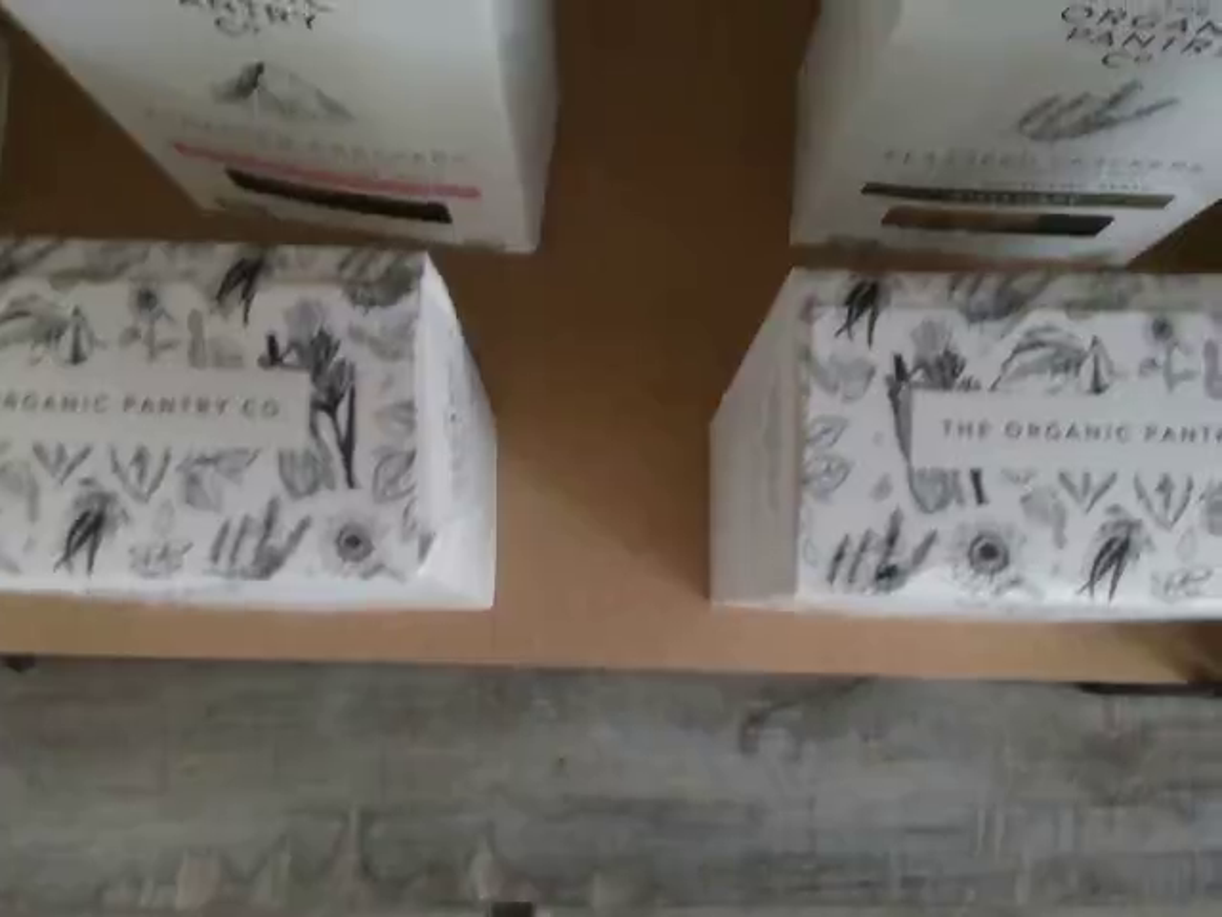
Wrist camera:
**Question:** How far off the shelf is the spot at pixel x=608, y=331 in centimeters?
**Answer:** Its height is 0.0 centimeters.

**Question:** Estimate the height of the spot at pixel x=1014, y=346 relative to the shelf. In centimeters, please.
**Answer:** Its height is 18.5 centimeters.

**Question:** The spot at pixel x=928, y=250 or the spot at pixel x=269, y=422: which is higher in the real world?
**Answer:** The spot at pixel x=269, y=422 is higher.

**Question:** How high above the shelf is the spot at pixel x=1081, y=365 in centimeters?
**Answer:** Its height is 18.6 centimeters.

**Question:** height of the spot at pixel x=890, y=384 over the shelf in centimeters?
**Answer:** It's 18.6 centimeters up.

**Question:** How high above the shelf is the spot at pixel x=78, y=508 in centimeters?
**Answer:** It's 18.4 centimeters up.

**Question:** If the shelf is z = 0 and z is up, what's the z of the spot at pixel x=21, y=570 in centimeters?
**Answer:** Its height is 18.3 centimeters.

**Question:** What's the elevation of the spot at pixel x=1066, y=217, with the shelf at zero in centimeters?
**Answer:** Its height is 3.8 centimeters.

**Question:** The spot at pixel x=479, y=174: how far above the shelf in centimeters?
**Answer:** Its height is 7.2 centimeters.

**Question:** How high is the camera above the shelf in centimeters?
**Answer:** The camera is at 39.9 centimeters.

